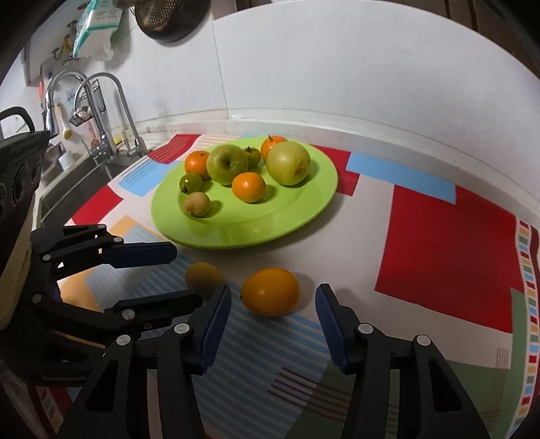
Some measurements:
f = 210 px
How much distance lies between the spot at pixel 283,389 and the orange @ 270,292, point to point? Measure in inches. About 2.5 inches.
What's the range from the camera to the patterned cloth @ 439,253? Measure in inches. About 5.9 inches.
What's the depth of the spot at pixel 129,330 in this frame? Measure in inches. About 2.9 inches.
What's farther from the viewpoint: the orange @ 270,292 or the spot at pixel 308,148? The spot at pixel 308,148.
I want to know how far the spot at pixel 368,329 is from the camera. Measure in inches. About 2.8 inches.
what is distance between the spot at pixel 239,270 and the patterned cloth @ 439,253
Measure in inches. About 7.3 inches.
